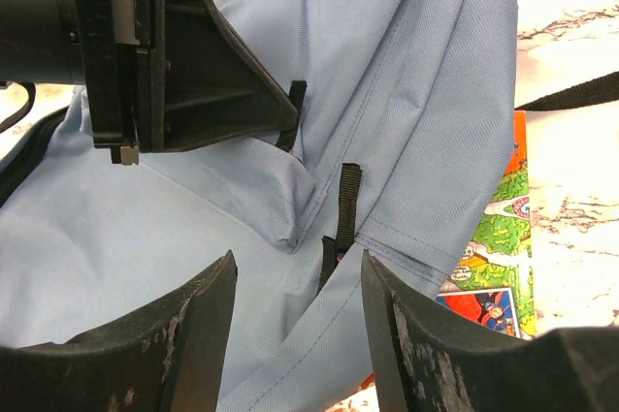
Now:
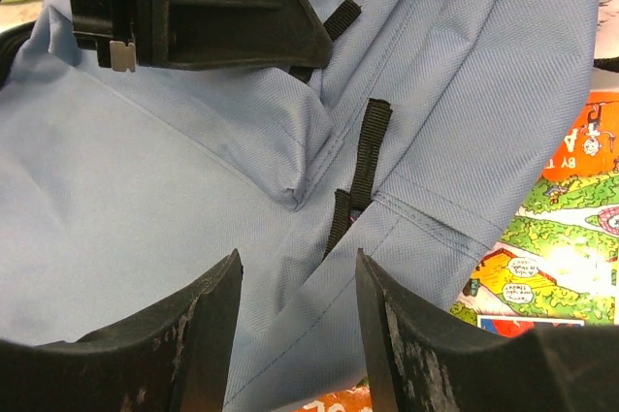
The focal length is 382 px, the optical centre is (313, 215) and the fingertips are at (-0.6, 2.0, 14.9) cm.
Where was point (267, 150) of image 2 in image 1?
[263, 206]
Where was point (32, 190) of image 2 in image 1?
[69, 248]
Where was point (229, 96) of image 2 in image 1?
[228, 162]
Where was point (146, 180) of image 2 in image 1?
[166, 234]
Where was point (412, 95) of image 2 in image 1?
[379, 153]
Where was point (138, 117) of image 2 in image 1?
[155, 181]
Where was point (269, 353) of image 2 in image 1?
[277, 373]
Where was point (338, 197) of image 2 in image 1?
[325, 243]
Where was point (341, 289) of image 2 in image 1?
[333, 316]
